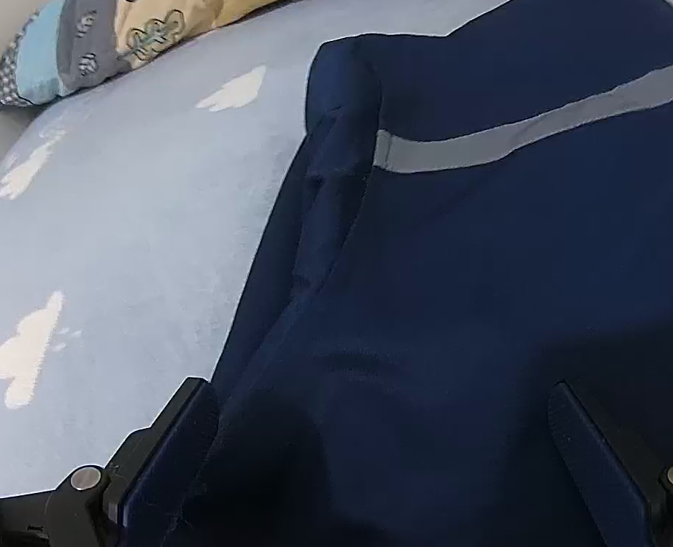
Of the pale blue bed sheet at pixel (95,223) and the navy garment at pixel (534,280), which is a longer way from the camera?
The pale blue bed sheet.
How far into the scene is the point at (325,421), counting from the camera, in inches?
4.8 inches.
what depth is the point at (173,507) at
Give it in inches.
3.3 inches.
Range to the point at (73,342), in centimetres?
25.3 centimetres.
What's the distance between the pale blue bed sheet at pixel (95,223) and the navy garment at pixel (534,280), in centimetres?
33.9 centimetres.
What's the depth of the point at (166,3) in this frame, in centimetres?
54.8 centimetres.
